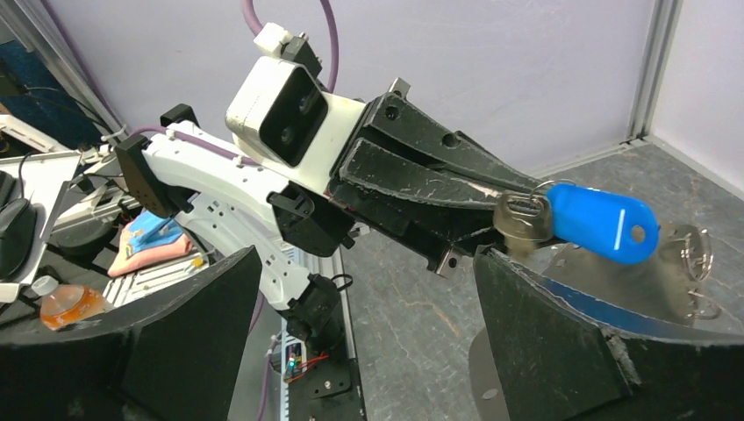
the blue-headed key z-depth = 13.1 centimeters
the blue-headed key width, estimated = 2.1 centimeters
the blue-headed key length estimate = 3.9 centimeters
